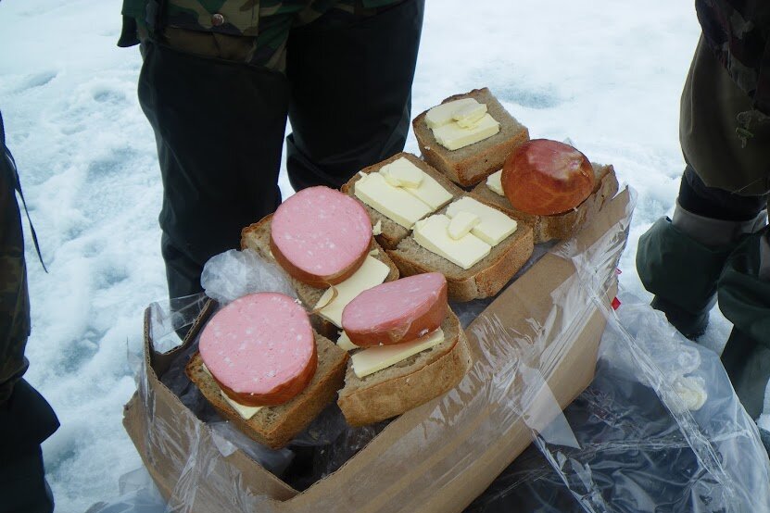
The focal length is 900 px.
(1) In the real world, how wide is the pink sausage slice at (260,349)? A rough figure will do. Answer in a sentence.
Solution: It measures about 9 centimeters.
(2) Before I pick it up, is the slice of bread at (286,413) wider than 4.7 centimeters?
Solution: yes
(3) How wide is the sandwich at (400,348) from the gripper's point of view? A rough figure will do. Tell me briefly.
Solution: Probably around 10 centimeters.
